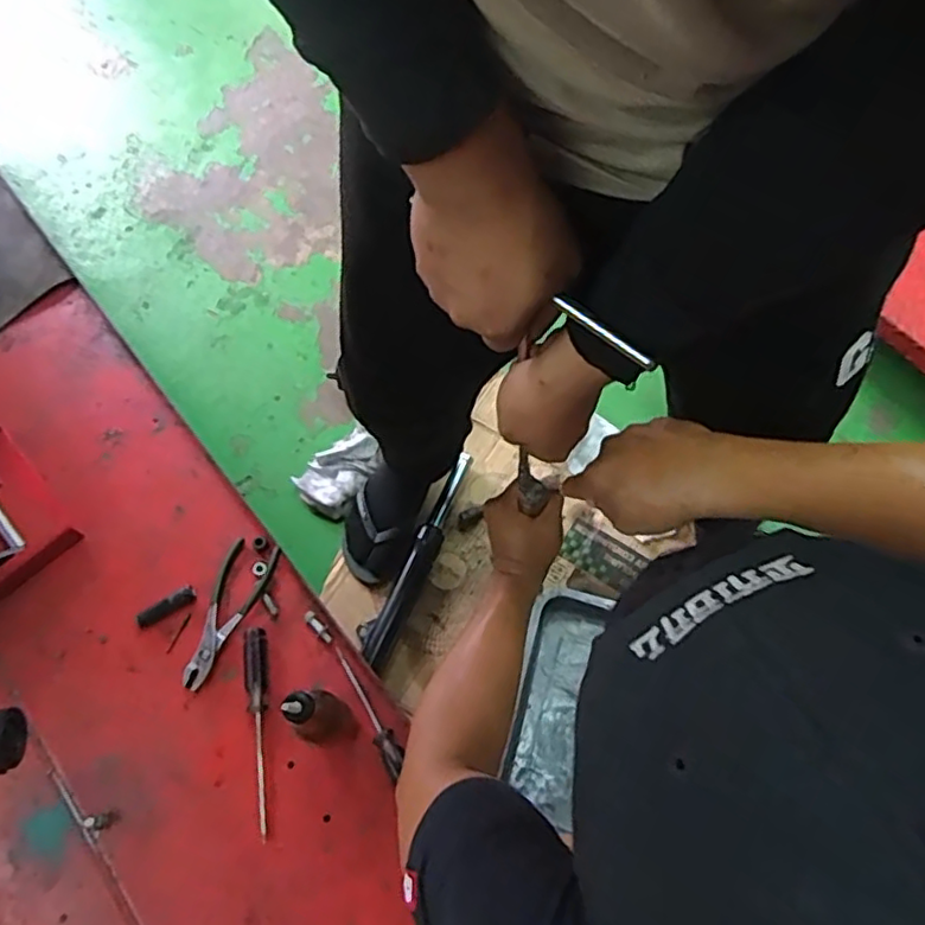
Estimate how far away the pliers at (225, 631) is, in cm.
93.4
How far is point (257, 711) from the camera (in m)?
0.861
